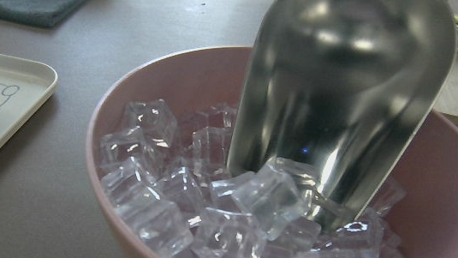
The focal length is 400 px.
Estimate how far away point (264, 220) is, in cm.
18.5
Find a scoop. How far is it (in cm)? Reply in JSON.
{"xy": [353, 52], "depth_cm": 19.3}
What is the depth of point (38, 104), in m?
0.346
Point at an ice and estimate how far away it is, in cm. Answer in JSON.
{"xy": [274, 188], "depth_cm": 19.5}
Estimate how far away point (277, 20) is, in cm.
21.0
